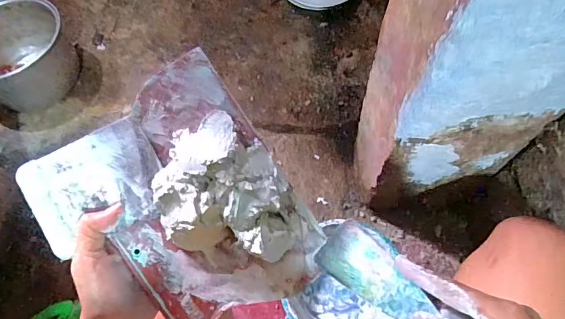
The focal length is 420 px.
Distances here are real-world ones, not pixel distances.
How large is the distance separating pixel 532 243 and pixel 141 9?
1.034m

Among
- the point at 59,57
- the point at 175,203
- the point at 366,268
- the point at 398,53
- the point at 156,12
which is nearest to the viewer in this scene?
the point at 175,203

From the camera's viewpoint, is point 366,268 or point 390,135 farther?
point 390,135

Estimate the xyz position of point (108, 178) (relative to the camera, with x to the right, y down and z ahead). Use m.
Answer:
(-0.137, 0.015, 0.324)

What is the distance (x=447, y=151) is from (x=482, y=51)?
23.3 cm

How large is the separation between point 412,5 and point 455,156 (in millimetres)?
253

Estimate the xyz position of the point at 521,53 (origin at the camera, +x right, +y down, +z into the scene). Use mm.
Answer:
(202, -90, 356)

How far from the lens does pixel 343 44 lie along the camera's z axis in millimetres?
1022

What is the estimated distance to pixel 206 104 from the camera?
1.071 feet

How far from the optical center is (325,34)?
1044mm

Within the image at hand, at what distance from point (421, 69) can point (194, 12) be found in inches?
32.75

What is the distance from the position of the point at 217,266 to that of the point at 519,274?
338mm

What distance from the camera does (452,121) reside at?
1.570 feet

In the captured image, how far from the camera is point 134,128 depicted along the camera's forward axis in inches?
12.65

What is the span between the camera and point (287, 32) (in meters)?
1.053

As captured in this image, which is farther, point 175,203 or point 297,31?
point 297,31

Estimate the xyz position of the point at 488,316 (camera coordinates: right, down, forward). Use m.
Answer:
(0.135, 0.102, 0.284)

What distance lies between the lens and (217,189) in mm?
316

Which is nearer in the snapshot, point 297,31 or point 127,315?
point 127,315

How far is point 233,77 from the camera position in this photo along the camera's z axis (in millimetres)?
995

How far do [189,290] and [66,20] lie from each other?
38.48 inches

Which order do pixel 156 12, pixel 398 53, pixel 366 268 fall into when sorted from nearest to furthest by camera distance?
pixel 366 268 → pixel 398 53 → pixel 156 12

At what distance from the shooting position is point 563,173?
19.84 inches
